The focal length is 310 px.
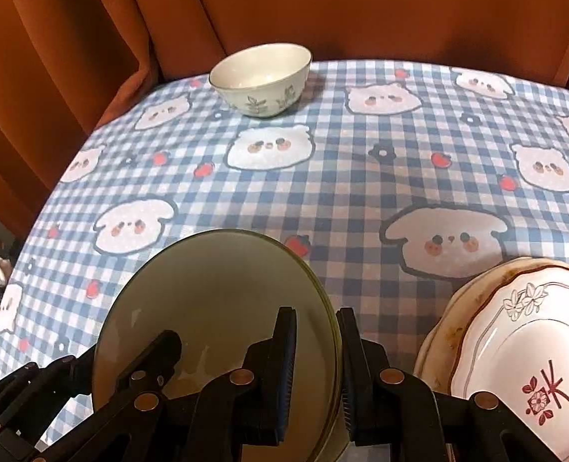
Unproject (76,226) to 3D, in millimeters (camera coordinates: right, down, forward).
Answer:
(-276, -8, 340)

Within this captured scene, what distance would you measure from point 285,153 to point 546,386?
0.327 metres

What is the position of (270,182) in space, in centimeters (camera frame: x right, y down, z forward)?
(-1.4, -4.9, 31.0)

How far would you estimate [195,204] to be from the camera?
0.315 m

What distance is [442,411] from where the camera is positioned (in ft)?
0.197

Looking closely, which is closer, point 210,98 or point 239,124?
point 239,124

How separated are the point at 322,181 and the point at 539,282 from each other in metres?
0.215

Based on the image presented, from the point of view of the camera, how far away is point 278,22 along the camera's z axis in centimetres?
39.2

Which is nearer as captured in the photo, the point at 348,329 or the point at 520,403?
the point at 348,329

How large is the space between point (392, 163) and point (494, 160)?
0.403 feet

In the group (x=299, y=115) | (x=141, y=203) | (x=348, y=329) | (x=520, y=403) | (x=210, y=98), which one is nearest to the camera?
(x=348, y=329)

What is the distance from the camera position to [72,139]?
55.0 centimetres

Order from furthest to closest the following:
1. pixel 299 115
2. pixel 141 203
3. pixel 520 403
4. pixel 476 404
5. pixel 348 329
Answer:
pixel 299 115 → pixel 141 203 → pixel 520 403 → pixel 348 329 → pixel 476 404

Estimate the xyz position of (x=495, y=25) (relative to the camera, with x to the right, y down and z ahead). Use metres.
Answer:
(0.306, -0.317, 0.303)

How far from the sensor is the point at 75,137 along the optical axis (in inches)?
21.48

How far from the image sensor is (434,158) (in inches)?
11.54

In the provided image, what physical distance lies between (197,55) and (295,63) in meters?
0.209

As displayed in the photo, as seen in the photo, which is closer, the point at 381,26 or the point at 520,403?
the point at 520,403

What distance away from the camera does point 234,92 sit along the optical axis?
304 millimetres

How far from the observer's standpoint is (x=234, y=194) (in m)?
0.311

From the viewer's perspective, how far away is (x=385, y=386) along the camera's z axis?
67 mm

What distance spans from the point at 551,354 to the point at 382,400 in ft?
0.602

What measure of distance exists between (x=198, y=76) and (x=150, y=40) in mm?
116
